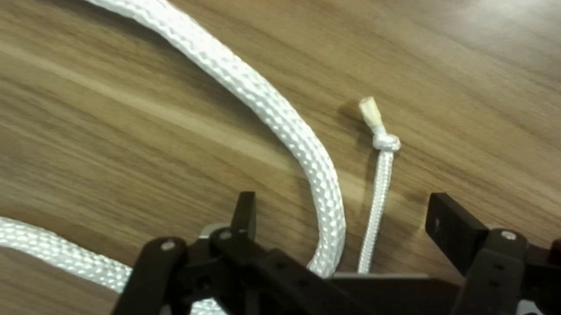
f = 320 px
- Work out whether the surface at (498, 198) or the surface at (544, 21) is the more distant one.
- the surface at (498, 198)
- Tell me how far into the scene the surface at (76, 124) sits, measured from the camera. [millimetres]
- 156 mm
- how far apart the surface at (301, 123) and the surface at (548, 38)
[millimetres]
- 114 mm
- At what distance from the camera does the surface at (285, 130) appear (millimetres)?
- 147 mm
- From this vantage point, how far off is the surface at (548, 38) (millimetres)?
- 141 mm
- Estimate depth: the surface at (278, 24). [millimetres]
- 141 mm
- What's the depth of the surface at (301, 123) in this frame (millimetres)?
- 149 mm
